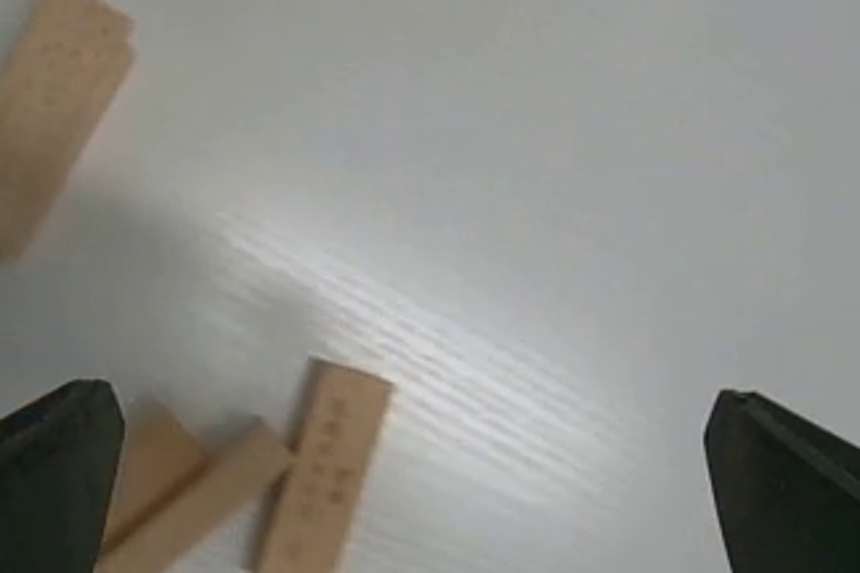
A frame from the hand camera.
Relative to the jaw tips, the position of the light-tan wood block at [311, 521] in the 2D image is lower.
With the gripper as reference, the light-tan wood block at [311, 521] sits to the left.
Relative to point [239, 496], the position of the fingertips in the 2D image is higher.
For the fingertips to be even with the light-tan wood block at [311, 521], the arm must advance 0.08 meters.
